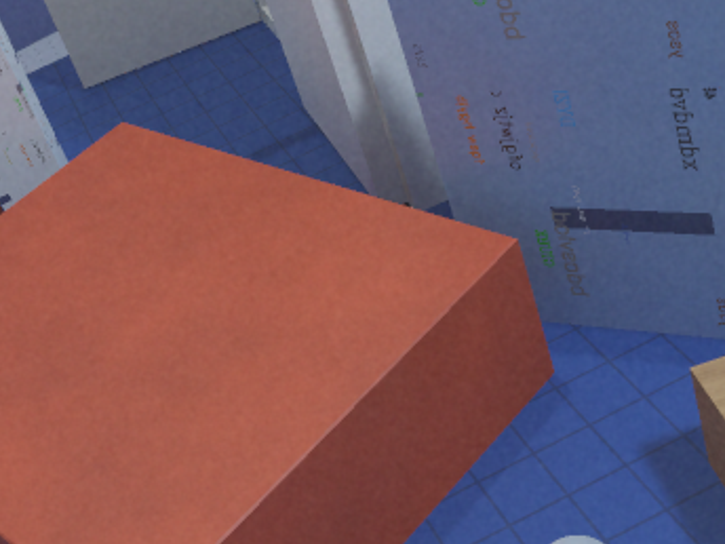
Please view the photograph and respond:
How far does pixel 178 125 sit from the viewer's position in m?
0.779

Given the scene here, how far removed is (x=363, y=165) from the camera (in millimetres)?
635

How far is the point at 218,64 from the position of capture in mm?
830

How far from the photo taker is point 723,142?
0.455 metres

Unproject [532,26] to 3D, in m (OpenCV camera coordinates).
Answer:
(0.061, -0.089, 0.452)

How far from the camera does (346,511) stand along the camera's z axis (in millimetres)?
451

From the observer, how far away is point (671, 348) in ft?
1.717

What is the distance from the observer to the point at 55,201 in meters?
0.603

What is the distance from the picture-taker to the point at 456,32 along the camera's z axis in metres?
0.466

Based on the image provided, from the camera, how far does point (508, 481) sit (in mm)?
492
